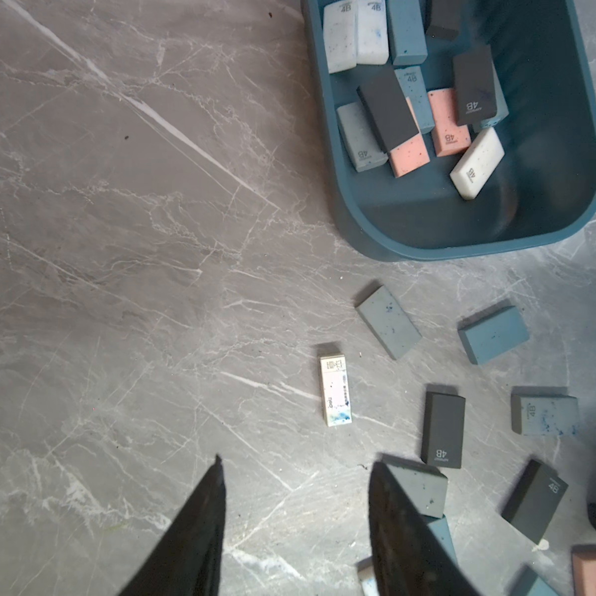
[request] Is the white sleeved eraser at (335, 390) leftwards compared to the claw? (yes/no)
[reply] No
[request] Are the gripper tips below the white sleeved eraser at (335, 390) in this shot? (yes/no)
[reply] Yes
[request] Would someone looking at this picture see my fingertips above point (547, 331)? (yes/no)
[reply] No
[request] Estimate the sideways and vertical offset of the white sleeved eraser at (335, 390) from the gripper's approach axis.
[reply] 2.4 cm to the right, then 6.5 cm down
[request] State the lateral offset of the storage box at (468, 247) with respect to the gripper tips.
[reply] 9.1 cm to the right
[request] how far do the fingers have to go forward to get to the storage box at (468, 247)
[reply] About 10.9 cm
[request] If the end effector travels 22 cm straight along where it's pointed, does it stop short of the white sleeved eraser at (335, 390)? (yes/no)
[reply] No
